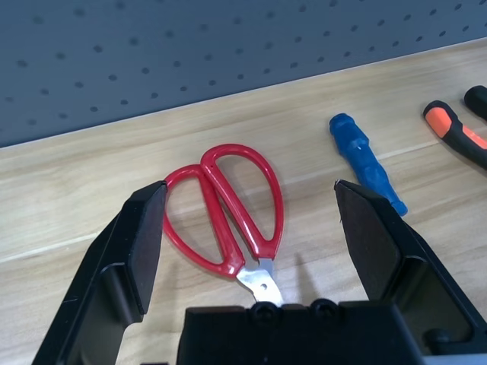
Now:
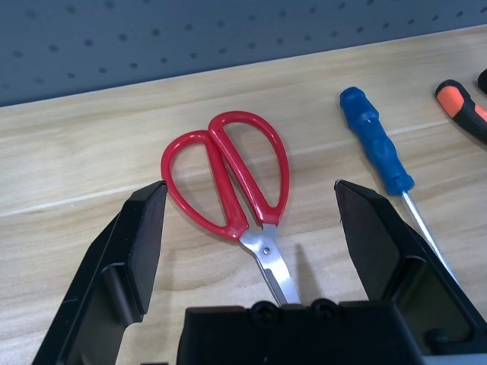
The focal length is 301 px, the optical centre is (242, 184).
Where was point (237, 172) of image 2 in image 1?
[230, 206]
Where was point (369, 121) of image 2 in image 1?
[359, 148]
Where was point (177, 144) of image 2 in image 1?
[171, 180]
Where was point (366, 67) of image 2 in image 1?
[354, 90]
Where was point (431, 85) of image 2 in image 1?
[418, 105]
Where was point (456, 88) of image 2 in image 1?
[443, 109]
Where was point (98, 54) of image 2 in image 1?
[88, 94]
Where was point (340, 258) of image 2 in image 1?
[337, 290]
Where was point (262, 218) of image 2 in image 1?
[257, 252]
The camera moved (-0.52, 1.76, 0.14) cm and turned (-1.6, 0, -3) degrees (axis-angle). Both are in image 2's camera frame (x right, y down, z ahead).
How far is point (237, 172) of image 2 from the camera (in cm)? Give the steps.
In image 1: (230, 206)
Lens distortion: small
Without the rotation = (230, 206) rotated by (1.6, 0, 3) degrees = (229, 197)
Disparity in y = 197 - 172 = 25 px
Pixels from centre = 197 - 184 = 13 px
Depth = (focal length * move down - pixels from centre * move ahead) / disparity = (301 * 1.76 - 13 * 0.14) / 25 = (529.76 - 1.82) / 25 = 527.94 / 25 = 21.1 cm
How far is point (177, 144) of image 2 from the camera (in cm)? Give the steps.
In image 1: (171, 180)
Lens distortion: small
Without the rotation = (171, 180) rotated by (1.6, 0, 3) degrees = (171, 168)
Disparity in y = 168 - 144 = 24 px
Pixels from centre = 168 - 184 = -16 px
Depth = (focal length * move down - pixels from centre * move ahead) / disparity = (301 * 1.76 - (-16) * 0.14) / 24 = (529.76 - (-2.24)) / 24 = 532 / 24 = 22.2 cm
